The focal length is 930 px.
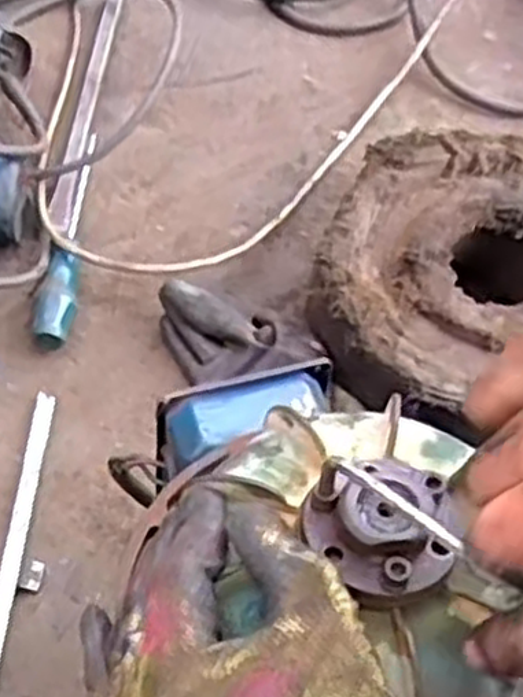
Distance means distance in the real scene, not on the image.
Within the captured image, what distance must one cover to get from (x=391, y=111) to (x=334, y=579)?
0.64 meters

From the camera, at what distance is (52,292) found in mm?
704

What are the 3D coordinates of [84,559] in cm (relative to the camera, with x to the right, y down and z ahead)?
(-12.4, 14.7, 63.0)

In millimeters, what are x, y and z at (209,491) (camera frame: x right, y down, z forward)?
(-20, 57, 362)

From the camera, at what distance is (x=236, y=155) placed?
84.6 cm

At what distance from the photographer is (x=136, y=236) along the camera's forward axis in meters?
0.79

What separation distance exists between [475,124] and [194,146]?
10.03 inches

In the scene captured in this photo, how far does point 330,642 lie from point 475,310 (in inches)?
17.01

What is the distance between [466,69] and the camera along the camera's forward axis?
3.040ft

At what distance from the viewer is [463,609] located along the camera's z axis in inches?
13.22

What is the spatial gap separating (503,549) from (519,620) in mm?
23

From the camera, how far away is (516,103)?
0.92 meters

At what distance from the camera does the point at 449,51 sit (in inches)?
36.67

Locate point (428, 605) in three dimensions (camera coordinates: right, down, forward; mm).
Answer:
(61, 94, 336)

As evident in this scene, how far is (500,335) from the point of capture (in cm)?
68.8

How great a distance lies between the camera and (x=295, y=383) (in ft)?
1.66

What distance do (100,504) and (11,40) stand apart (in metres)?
0.41
